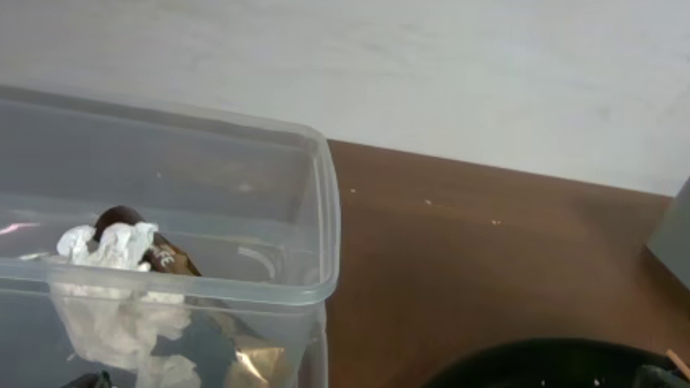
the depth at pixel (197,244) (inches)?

Around 15.5 in.

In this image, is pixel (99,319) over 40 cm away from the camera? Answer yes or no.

No.

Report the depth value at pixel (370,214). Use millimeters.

The camera is 499 mm from pixel (370,214).

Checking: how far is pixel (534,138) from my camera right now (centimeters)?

64.8 cm or so.

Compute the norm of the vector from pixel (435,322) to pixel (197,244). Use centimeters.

It's about 18.5 cm.

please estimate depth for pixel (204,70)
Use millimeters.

Roughly 579 mm from the viewpoint.

